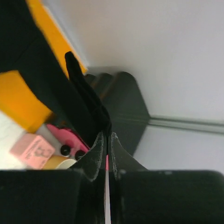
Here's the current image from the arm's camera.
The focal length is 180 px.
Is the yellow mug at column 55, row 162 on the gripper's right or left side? Looks like left.
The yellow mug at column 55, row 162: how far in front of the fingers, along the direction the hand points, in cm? Roughly 9.9 cm.
